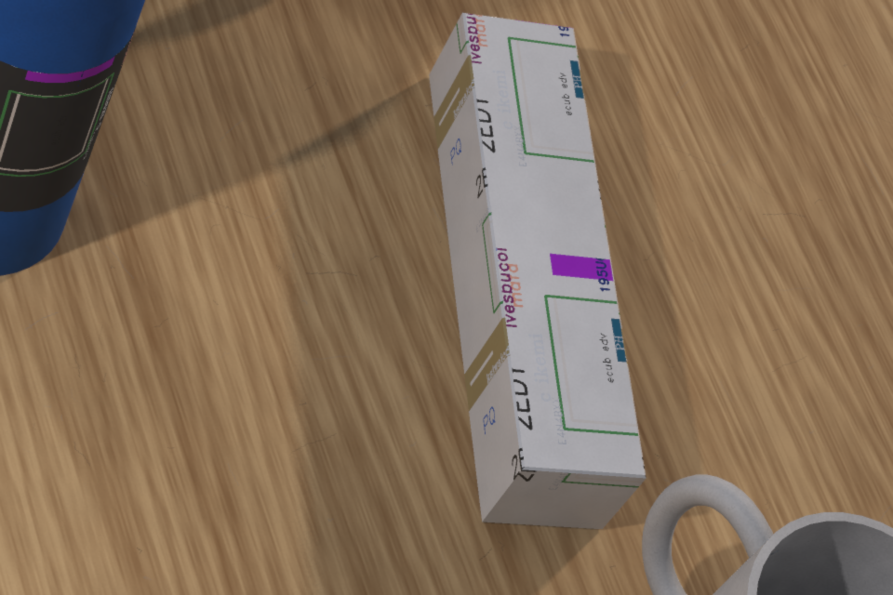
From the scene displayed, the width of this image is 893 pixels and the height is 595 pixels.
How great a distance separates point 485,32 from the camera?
85.2cm

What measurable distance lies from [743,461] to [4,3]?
0.329 metres

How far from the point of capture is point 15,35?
26.32 inches

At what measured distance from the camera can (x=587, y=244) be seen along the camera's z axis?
2.670ft

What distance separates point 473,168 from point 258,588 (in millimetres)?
177

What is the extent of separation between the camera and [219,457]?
2.515ft

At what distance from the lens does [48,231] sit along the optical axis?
0.768 m

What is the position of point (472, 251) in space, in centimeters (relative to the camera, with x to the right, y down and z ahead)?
(0.9, -1.6, 82.0)

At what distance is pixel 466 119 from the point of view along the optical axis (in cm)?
83.9

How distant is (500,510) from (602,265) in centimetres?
9.7

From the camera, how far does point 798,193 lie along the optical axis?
3.010ft

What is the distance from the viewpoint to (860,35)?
97.8 centimetres

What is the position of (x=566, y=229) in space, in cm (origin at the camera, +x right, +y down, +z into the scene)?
(4.3, -2.4, 81.5)

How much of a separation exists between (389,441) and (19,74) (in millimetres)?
192

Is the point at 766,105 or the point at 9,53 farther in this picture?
the point at 766,105

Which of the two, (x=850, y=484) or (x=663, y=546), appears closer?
(x=663, y=546)

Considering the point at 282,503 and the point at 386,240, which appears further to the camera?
the point at 386,240
